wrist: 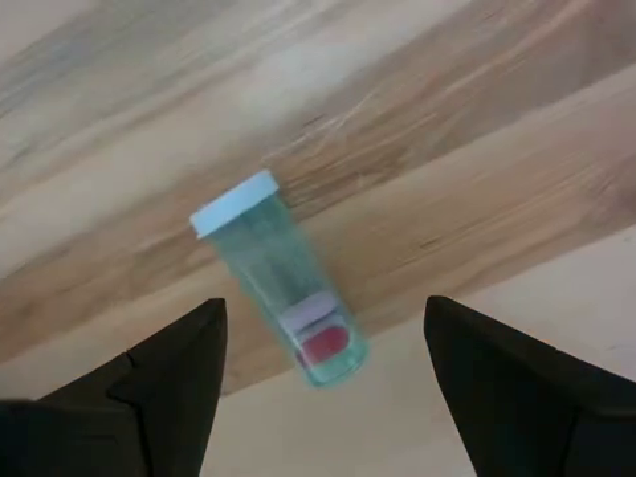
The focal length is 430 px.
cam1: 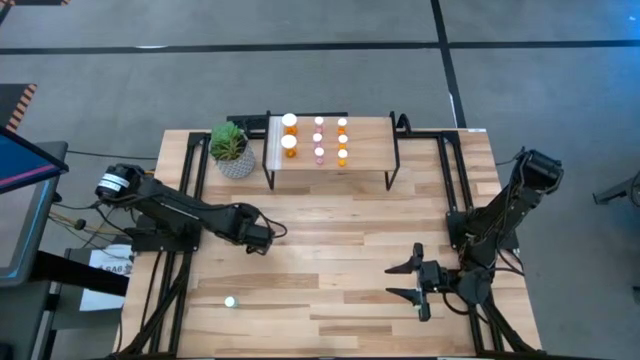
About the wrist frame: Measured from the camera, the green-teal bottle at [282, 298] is 130 mm away.
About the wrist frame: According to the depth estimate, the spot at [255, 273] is 130 mm from the camera.
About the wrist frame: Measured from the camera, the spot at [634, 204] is 134 mm away.
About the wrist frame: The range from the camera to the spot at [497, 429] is 78 mm.
